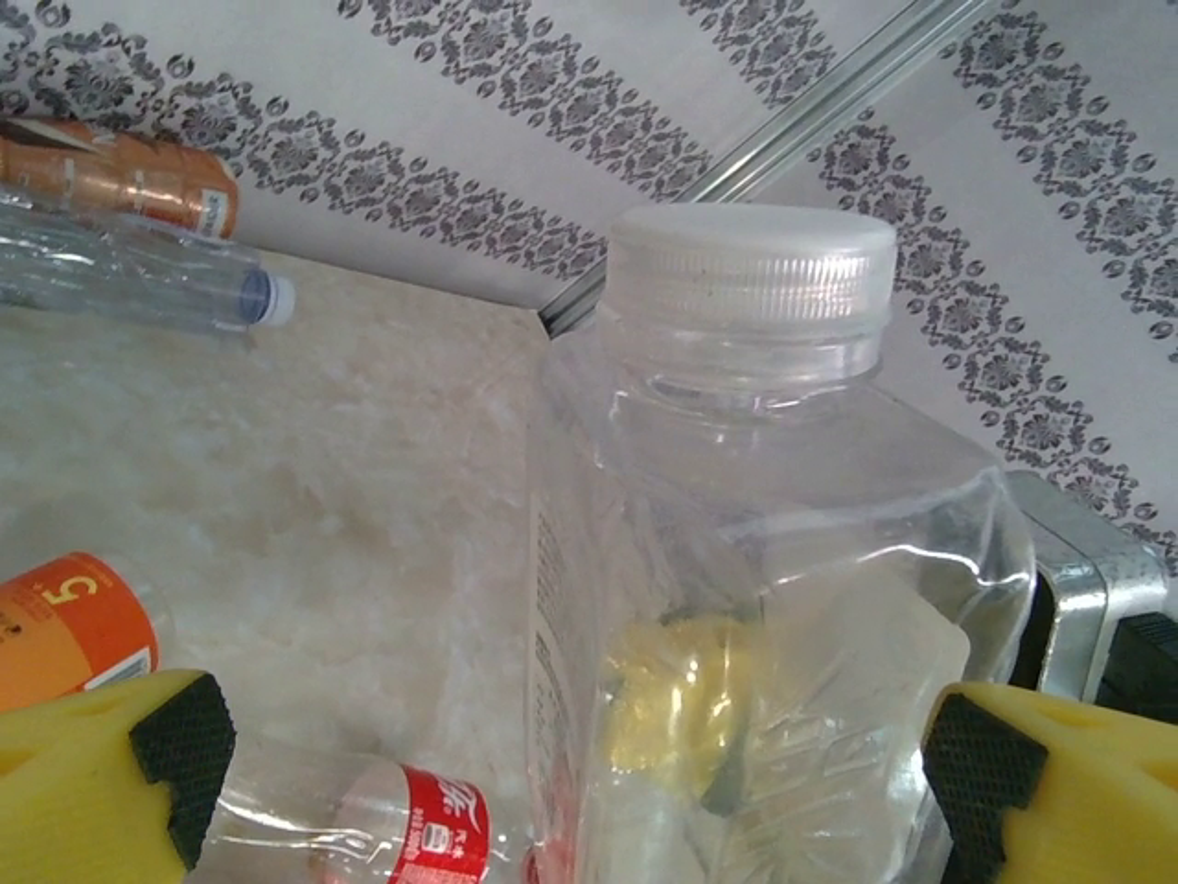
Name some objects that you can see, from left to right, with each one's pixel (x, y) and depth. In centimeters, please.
- clear plastic bottle: [52, 256], 35.0 cm
- bottle with orange label: [74, 621], 24.6 cm
- bottle with orange label: [80, 162], 36.2 cm
- clear plastic bottle: [286, 814], 29.2 cm
- plastic bottle red label: [448, 831], 31.1 cm
- silver metal box: [1094, 575], 12.5 cm

